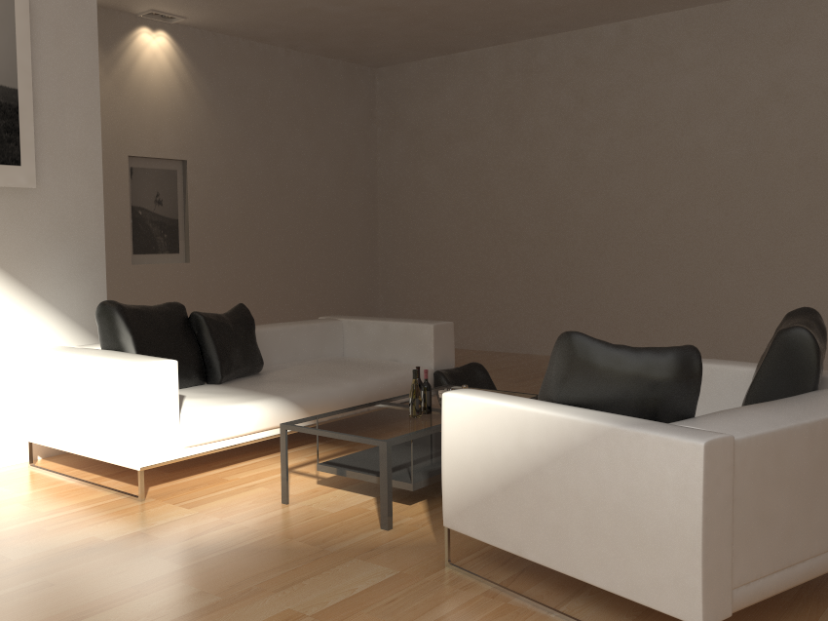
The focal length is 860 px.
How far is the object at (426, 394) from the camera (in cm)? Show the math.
Opposite edges: (427, 369), (426, 414)
Physical size ≈ 24.3 cm
Size in the image = √((427 - 426)² + (414 - 369)²) = 45 px
Depth = focal length × physical size / size in the image = 860 × 24.3 / 45 = 464.4 cm
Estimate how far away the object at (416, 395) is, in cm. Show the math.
Opposite edges: (416, 366), (415, 417)
Physical size ≈ 27.2 cm
Size in the image = √((416 - 415)² + (417 - 366)²) = 51 px
Depth = focal length × physical size / size in the image = 860 × 27.2 / 51 = 458.7 cm
